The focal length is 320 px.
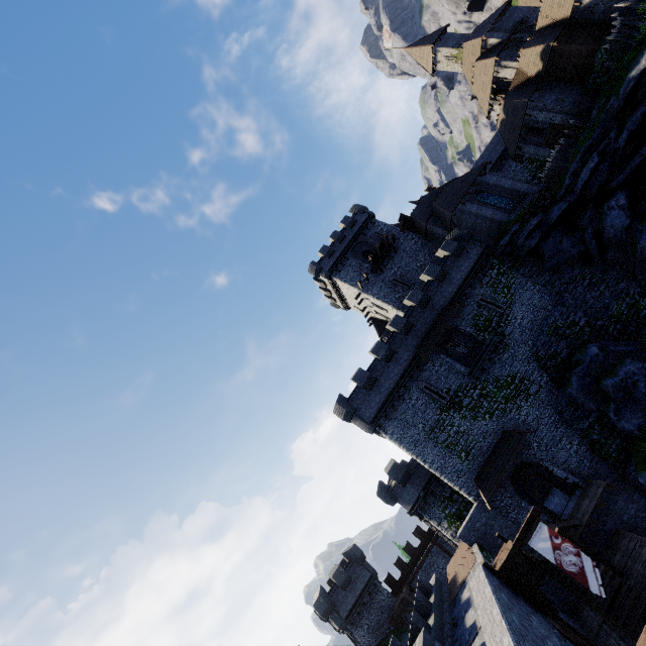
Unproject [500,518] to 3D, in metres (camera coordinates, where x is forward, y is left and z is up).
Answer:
(22.53, -12.36, -13.62)

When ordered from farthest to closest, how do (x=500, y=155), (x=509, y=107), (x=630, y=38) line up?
(x=500, y=155) > (x=509, y=107) > (x=630, y=38)

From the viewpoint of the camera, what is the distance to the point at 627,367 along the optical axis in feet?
66.7

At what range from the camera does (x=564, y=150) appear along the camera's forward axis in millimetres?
29219

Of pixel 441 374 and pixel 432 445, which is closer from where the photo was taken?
pixel 432 445

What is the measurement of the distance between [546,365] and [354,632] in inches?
1229

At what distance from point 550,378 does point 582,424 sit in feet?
12.0

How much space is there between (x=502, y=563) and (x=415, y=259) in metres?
30.6

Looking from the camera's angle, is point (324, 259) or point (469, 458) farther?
point (324, 259)

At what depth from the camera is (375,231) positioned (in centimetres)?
4144

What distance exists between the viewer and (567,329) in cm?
2531

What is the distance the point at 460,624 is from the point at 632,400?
648 inches

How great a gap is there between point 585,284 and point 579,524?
57.8 ft

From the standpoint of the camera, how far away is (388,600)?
3344 cm

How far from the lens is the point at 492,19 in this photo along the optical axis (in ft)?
125

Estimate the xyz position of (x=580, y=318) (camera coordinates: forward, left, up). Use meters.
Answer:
(25.22, -20.14, 0.35)

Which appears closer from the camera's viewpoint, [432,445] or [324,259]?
[432,445]

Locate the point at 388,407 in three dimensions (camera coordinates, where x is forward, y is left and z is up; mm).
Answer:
(27781, -5600, -7249)

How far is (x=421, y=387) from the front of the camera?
2742cm

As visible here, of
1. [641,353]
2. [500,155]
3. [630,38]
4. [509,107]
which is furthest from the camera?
[500,155]

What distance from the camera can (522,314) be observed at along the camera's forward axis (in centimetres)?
2722

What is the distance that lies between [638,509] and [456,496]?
38.4 ft

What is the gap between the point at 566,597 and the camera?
65.9 feet
